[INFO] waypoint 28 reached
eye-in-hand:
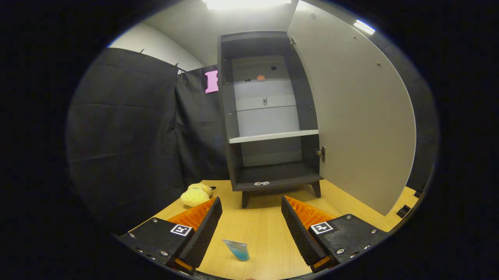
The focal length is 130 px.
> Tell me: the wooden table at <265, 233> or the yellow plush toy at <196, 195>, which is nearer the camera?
the wooden table
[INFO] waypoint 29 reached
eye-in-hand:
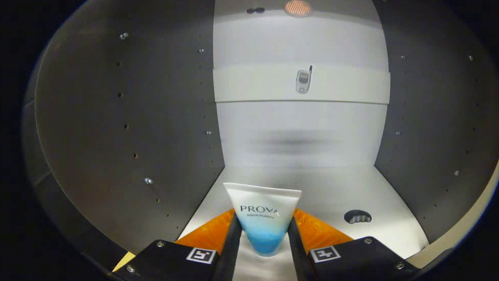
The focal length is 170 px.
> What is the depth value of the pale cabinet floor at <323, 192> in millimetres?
238 mm
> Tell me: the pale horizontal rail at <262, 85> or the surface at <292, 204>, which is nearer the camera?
the surface at <292, 204>
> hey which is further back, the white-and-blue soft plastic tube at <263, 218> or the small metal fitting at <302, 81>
the small metal fitting
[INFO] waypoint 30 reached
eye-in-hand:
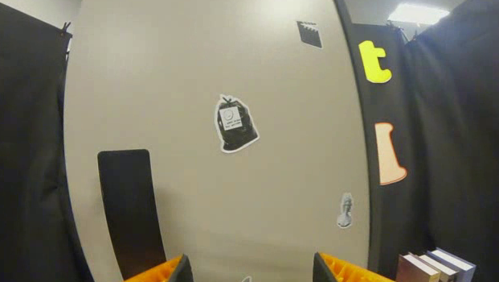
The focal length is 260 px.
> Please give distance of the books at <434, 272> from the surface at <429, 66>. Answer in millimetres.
1015 mm
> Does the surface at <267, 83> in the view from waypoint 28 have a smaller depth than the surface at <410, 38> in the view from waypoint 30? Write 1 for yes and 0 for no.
1
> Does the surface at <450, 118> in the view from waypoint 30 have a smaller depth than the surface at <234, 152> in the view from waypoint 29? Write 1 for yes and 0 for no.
0
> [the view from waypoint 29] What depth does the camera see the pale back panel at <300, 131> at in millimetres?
283 mm
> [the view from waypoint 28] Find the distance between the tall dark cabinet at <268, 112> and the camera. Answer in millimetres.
650 mm
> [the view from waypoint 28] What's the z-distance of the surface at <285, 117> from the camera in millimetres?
649 mm
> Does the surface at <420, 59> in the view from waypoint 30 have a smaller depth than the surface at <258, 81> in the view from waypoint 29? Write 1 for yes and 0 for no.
0
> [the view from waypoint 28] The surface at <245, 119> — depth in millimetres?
659 mm
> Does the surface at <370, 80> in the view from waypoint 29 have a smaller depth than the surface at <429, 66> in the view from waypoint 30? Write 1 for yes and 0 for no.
1
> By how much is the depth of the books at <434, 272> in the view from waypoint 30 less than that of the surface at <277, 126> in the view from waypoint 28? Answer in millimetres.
320 mm
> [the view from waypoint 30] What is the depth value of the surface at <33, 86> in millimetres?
783 mm
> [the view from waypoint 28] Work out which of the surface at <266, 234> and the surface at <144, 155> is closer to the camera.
the surface at <266, 234>
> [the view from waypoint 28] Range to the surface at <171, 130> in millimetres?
868 mm
